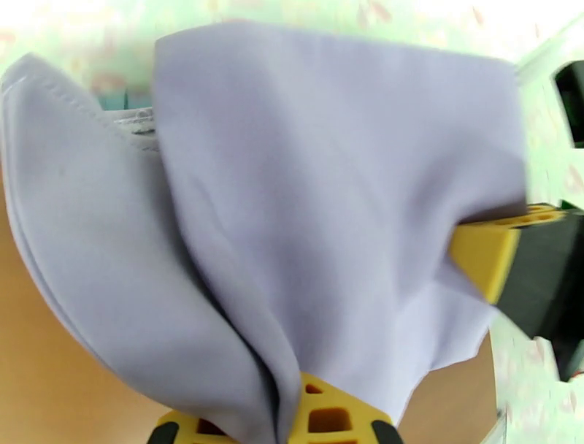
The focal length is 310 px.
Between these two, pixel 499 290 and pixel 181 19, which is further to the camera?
pixel 181 19

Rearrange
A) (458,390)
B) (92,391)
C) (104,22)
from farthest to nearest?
(458,390) > (104,22) > (92,391)

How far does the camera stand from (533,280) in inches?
3.60

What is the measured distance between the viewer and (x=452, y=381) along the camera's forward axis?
16.29 inches

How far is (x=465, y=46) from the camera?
374 millimetres

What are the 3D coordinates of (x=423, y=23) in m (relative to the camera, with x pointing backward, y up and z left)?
(-0.329, 0.306, -0.214)

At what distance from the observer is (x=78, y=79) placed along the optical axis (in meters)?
0.294

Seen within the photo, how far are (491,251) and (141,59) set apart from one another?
0.400m

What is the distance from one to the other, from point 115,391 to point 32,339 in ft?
0.319

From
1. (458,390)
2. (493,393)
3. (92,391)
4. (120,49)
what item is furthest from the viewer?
(493,393)

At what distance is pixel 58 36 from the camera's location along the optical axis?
0.718 feet

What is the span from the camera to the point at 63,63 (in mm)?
259

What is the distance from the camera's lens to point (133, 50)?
291 millimetres

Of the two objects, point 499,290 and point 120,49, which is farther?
point 120,49

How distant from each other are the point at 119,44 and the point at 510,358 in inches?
37.09

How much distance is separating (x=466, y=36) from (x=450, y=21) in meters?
0.060

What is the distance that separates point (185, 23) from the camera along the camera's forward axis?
28.1 cm

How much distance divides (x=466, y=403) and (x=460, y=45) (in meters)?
0.641

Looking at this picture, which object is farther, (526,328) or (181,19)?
(181,19)

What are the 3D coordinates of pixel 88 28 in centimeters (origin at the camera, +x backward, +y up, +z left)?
(-23.2, 22.9, 21.5)

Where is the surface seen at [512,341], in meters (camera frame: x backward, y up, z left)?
(-0.515, -0.258, -0.548)

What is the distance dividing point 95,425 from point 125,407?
39 millimetres

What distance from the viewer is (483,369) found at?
46.7 centimetres
